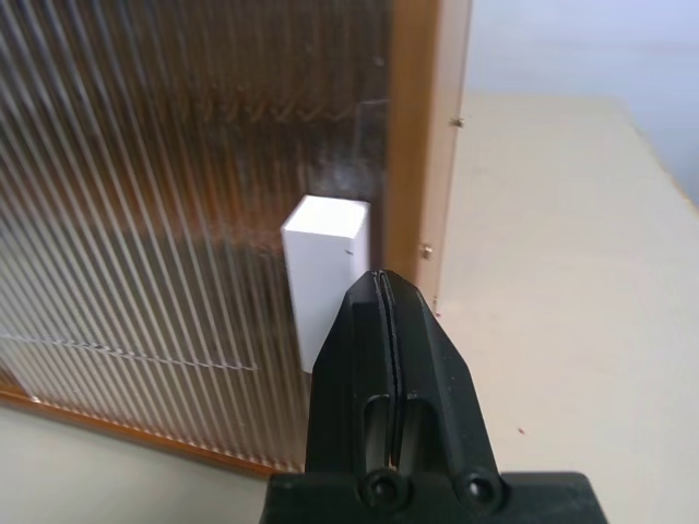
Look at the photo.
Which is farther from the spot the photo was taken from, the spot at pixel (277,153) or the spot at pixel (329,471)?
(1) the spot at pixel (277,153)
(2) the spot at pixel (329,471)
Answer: (1)
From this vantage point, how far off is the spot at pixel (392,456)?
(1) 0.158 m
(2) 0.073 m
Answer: (2)
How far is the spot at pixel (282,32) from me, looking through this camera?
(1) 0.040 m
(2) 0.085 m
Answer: (2)
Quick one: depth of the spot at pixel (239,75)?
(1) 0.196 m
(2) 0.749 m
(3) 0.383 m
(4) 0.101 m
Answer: (4)
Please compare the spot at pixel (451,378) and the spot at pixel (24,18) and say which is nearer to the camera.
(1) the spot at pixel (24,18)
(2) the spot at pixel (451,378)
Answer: (2)
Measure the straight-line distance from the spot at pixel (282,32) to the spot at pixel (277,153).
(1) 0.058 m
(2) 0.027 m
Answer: (2)
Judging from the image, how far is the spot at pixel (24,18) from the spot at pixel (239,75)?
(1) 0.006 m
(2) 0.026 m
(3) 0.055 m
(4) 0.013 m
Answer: (3)
